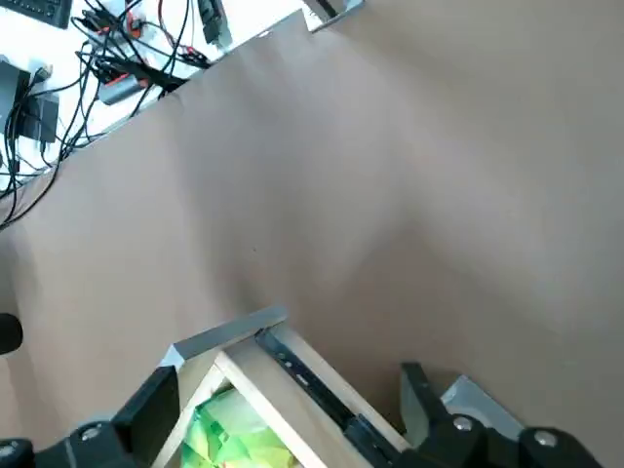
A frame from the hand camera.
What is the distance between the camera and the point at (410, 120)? 18.6 inches
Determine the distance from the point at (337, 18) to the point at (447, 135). 8.4 inches
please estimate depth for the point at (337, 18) 19.5 inches
